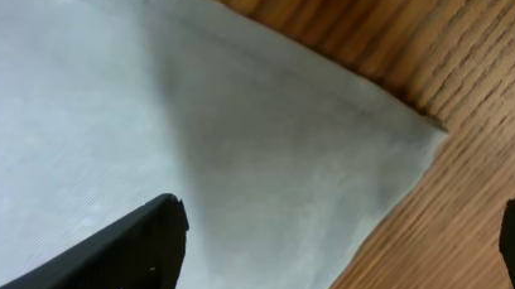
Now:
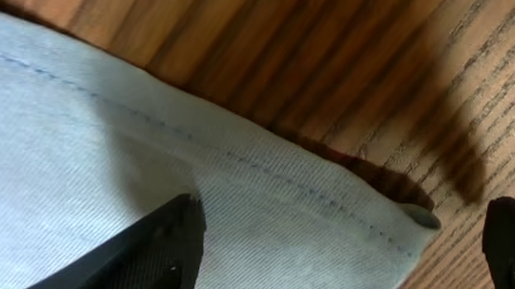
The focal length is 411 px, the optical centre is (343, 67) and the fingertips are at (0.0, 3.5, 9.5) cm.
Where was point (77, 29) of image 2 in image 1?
out of view
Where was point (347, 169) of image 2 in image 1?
[376, 84]
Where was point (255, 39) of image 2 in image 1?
out of view
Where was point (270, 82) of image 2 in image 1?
[316, 12]
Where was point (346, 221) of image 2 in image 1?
[373, 127]
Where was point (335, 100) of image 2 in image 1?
[366, 27]
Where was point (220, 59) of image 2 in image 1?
out of view
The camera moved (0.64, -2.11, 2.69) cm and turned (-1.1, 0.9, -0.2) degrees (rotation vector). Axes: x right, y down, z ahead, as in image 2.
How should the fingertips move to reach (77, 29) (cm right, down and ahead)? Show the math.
In image 1: out of view, so can't triangulate
Depth by eye ≈ 8.4 cm
Right of the camera = (x - centre x) * depth / focal length = (77 - 343) * 8.4 / 411 = -5.4 cm
Down from the camera = (y - centre y) * depth / focal length = (29 - 67) * 8.4 / 411 = -0.8 cm
Offset = (right, down, depth) - fingertips = (-5.4, -0.8, 8.4) - (0.0, 3.5, 9.5) = (-5.4, -4.3, -1.1) cm
Would closing now pinch that exact spot? no
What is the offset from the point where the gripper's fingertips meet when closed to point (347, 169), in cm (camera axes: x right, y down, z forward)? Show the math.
In image 1: (376, 84)
Lens distortion: small
Corrected for the turn = (376, 84) rotated by (1.1, -0.9, 0.2) degrees = (369, 76)
Shift in y = 76 - 169 = -93 px
Pixels from centre = 76 - 67 = 9 px
Depth = (focal length * move down - pixels from centre * move ahead) / shift = (411 * (-2.11) - 9 * 2.69) / (-93) = (-867.21 - 24.21) / (-93) = -891.42 / (-93) = 9.6 cm
Right of the camera = (x - centre x) * depth / focal length = (347 - 343) * 9.6 / 411 = 0.1 cm
Down from the camera = (y - centre y) * depth / focal length = (169 - 67) * 9.6 / 411 = 2.4 cm
Offset = (right, down, depth) - fingertips = (0.1, 2.4, 9.6) - (0.0, 3.5, 9.5) = (0.1, -1.1, 0.1) cm
Would closing now pinch that exact spot? maybe
